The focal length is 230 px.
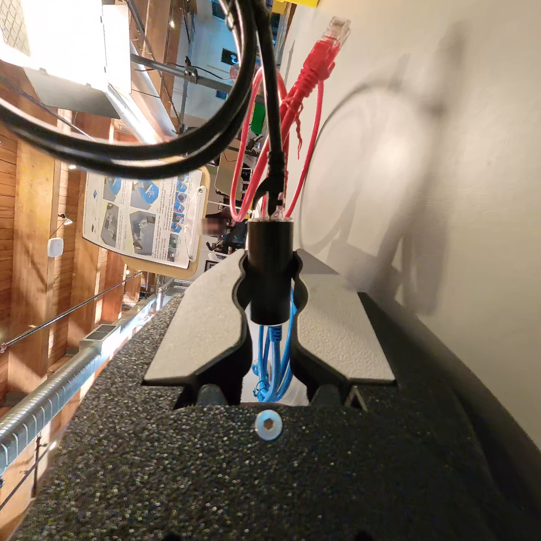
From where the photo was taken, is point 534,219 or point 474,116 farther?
point 474,116

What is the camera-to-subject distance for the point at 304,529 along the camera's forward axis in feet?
0.121

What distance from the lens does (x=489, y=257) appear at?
0.074m

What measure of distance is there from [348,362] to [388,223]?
8.6 cm

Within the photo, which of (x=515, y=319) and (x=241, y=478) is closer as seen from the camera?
(x=241, y=478)

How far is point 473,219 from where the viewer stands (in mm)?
81

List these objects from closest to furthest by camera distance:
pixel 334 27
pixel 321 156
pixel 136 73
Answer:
pixel 334 27, pixel 321 156, pixel 136 73

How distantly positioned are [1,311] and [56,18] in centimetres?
388.9

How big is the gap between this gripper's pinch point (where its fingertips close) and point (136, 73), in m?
5.097

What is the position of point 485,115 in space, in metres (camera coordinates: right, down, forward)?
(0.078, -0.056, 0.082)

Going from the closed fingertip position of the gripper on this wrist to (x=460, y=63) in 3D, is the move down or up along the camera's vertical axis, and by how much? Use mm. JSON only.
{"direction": "up", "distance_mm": 77}

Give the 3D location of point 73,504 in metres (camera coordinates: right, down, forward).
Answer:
(-0.034, 0.040, 0.039)

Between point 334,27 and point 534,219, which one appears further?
point 334,27

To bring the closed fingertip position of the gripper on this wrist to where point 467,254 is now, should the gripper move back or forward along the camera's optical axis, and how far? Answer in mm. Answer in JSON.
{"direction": "back", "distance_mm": 63}

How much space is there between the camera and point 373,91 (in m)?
0.157

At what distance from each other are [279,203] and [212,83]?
81.6 centimetres

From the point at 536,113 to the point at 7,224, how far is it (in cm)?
421.9

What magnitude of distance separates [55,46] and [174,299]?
77.3 cm

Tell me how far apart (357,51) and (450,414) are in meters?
0.262

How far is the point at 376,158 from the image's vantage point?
142 mm

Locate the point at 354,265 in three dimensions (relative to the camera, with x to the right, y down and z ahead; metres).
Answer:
(0.054, -0.003, 0.145)

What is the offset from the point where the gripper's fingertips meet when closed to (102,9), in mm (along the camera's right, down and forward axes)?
(-423, -646, 428)

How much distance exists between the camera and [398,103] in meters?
0.131

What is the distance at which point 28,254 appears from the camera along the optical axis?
289.1 cm

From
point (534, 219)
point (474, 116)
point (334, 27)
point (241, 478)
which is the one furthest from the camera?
point (334, 27)

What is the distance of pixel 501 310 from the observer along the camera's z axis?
68mm

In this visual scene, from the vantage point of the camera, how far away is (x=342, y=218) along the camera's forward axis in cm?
17.0
